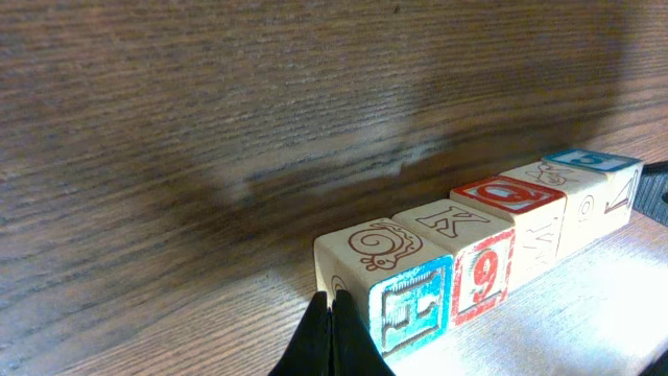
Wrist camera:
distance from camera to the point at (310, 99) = 3.8 in
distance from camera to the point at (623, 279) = 10.5 in
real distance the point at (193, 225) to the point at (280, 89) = 1.7 in
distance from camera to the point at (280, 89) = 3.6 in
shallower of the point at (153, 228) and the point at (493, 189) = the point at (153, 228)
